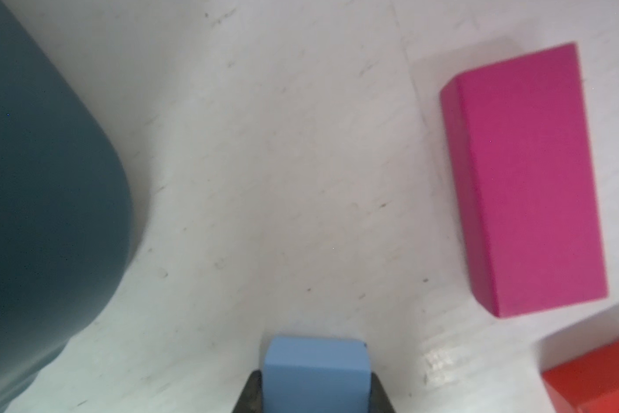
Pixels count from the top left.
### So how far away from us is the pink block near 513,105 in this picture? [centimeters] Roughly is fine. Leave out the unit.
7

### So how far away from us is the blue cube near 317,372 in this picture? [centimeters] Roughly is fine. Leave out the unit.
8

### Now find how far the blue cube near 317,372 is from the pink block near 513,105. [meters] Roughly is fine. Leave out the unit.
0.08

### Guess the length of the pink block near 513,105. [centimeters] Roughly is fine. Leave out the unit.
6

